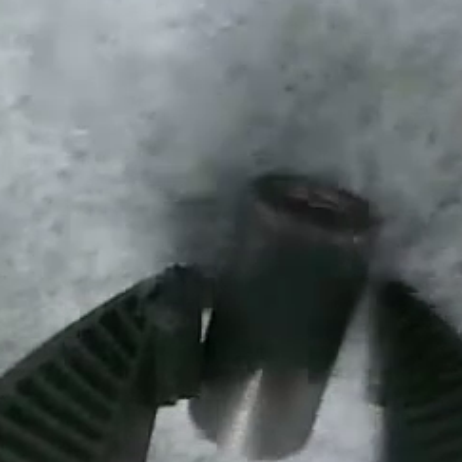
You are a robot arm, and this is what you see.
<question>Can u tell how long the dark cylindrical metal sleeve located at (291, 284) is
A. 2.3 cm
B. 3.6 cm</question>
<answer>B</answer>
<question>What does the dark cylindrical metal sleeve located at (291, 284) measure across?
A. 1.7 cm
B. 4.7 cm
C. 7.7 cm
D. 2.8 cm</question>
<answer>A</answer>
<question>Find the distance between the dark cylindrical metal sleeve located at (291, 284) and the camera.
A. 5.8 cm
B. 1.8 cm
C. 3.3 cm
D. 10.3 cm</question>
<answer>D</answer>
